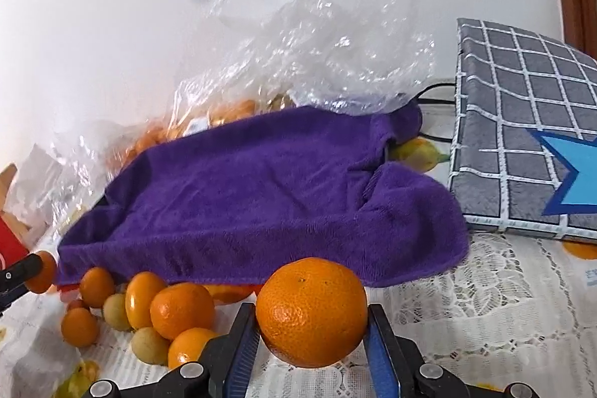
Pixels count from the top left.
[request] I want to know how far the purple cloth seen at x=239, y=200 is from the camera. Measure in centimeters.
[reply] Somewhere near 27.3 cm.
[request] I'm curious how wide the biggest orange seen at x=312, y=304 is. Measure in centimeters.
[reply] Best guess: 4.0 cm.
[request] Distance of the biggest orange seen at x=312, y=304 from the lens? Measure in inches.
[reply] Maybe 4.0 in.
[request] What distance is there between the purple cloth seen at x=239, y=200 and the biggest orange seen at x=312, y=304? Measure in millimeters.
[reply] Roughly 190 mm in a straight line.
